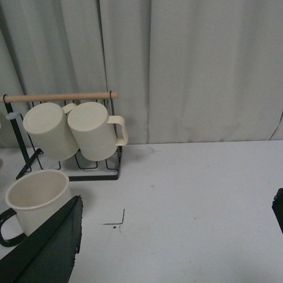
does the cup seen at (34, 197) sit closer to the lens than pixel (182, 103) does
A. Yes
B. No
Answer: A
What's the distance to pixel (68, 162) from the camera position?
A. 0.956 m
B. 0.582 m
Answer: B
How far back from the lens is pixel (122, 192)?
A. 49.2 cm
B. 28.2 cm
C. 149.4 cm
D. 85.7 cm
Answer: A
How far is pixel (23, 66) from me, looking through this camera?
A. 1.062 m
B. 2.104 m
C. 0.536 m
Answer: C
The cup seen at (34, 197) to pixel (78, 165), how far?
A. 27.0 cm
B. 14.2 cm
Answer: B
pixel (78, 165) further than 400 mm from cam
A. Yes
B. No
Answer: A
